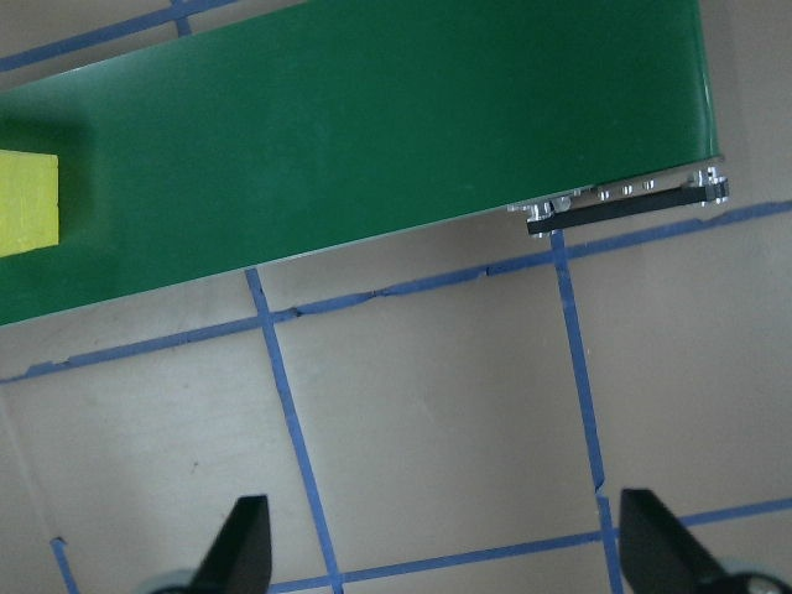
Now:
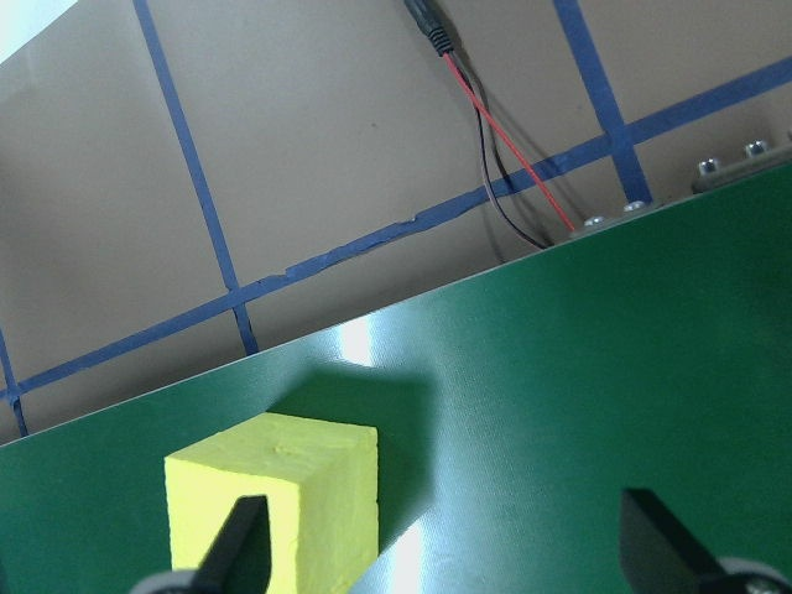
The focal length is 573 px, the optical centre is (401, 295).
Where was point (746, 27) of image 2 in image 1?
out of view
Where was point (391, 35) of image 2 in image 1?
out of view
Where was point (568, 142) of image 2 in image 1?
out of view
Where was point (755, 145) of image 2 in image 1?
out of view
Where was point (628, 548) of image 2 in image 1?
on the gripper
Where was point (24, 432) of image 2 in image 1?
out of view
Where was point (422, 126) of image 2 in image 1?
out of view
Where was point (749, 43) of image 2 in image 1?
out of view
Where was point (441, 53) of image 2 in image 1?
out of view
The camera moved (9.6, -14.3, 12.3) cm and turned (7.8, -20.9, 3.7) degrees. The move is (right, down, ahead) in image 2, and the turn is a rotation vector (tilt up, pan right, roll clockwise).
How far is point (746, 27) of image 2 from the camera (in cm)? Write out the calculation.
Same point in image 1: out of view, so can't triangulate
Depth by eye ≈ 24.3 cm
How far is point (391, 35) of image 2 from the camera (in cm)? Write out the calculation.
Same point in image 1: out of view, so can't triangulate
Depth by eye ≈ 30.8 cm
